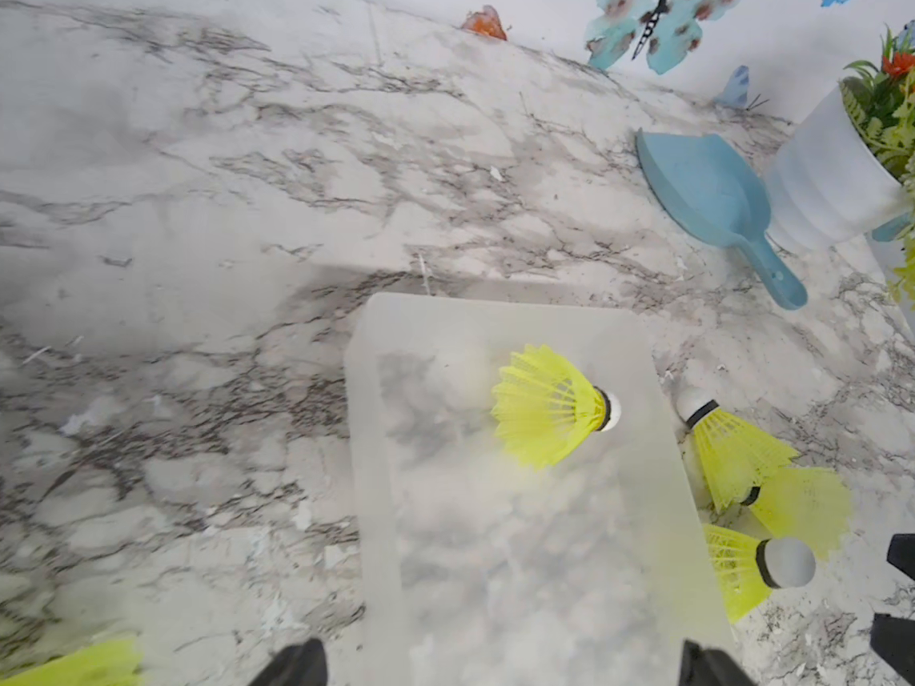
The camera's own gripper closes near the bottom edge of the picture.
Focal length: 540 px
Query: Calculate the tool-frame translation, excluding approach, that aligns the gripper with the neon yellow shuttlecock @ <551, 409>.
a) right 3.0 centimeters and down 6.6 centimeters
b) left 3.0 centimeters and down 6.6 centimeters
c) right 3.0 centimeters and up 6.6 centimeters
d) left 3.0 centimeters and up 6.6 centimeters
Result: a
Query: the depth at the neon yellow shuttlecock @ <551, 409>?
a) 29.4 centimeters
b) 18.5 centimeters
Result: a
